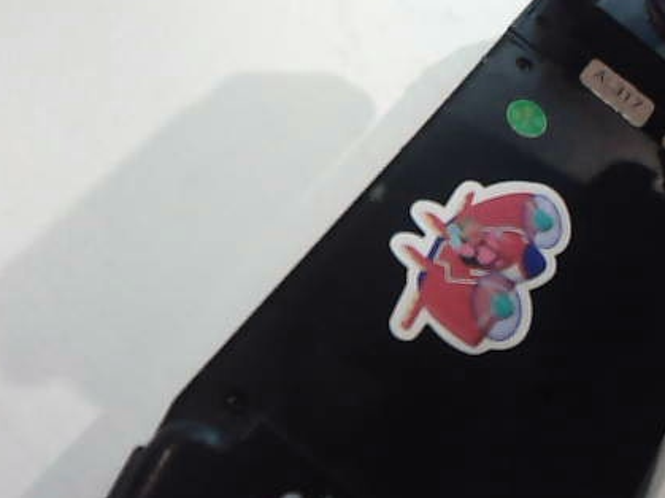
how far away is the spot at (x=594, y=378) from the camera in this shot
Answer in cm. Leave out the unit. 15
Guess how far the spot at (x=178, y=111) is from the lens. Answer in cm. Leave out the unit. 17
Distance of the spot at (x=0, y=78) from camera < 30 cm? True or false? true
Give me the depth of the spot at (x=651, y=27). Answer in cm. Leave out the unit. 17
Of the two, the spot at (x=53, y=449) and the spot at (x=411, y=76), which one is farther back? spot at (x=411, y=76)
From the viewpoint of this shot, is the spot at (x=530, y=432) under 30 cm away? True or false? true
